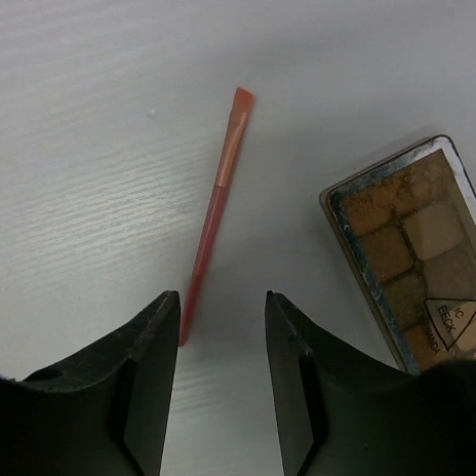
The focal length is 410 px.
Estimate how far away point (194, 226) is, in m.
0.160
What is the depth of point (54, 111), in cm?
15.5
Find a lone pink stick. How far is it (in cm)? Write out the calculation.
Pixel: (216, 210)
Edges: (184, 344), (246, 90)
Size in the image = √((246 − 184)² + (344 − 90)²) = 261 px
Actual size ≈ 10.3 cm
Distance from the camera = focal length × actual size / size in the image = 410 × 10.3 / 261 = 16.2 cm
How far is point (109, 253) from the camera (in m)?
0.162
